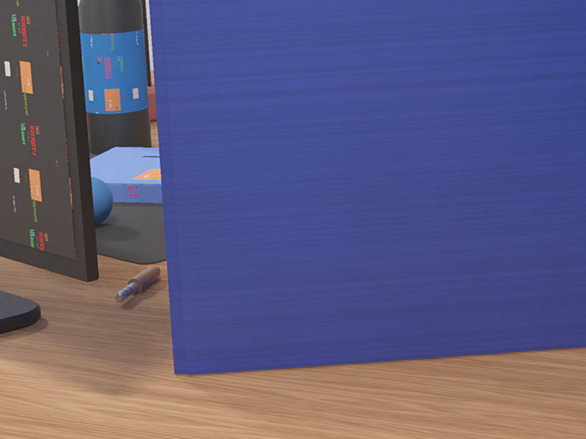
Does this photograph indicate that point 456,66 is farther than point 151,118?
No

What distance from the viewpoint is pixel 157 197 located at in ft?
5.23

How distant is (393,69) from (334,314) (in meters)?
0.15

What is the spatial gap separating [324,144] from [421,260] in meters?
0.09

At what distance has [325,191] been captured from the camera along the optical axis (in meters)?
1.11

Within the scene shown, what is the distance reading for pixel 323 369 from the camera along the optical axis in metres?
1.13

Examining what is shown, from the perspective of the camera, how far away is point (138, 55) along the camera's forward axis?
1.80 meters

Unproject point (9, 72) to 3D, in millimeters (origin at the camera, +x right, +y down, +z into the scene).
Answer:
(-159, -83, 1079)

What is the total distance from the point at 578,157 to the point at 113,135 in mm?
761

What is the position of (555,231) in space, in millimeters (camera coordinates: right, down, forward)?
(154, 7, 1128)

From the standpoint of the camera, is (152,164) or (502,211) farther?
(152,164)

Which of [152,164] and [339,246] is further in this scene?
[152,164]

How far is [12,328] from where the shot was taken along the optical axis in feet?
4.08

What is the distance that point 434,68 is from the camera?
110.1 cm

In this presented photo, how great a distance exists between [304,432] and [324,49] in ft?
0.73

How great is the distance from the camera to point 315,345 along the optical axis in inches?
44.59

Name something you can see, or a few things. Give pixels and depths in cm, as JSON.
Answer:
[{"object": "plug", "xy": [139, 282], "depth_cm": 131.7}]

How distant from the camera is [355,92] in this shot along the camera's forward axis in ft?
3.61
